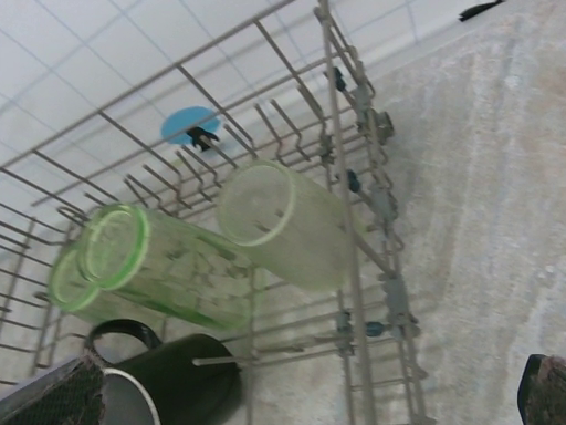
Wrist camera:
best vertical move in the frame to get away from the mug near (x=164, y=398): up
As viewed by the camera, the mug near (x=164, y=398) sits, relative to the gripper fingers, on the left.
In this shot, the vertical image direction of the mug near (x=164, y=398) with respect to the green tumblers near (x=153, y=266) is down.
